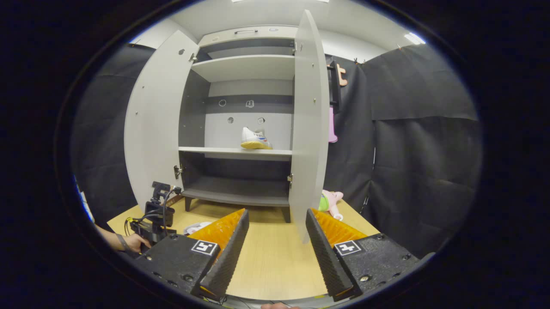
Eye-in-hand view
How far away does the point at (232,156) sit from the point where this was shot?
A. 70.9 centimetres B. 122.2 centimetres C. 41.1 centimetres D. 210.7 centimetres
A
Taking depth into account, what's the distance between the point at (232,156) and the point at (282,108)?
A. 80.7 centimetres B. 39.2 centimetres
B
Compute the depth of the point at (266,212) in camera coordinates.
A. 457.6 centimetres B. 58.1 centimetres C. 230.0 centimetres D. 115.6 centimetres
B
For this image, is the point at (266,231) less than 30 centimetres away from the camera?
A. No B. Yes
A
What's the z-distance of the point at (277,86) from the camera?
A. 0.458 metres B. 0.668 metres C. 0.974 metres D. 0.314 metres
B
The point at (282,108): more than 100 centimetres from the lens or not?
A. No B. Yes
A
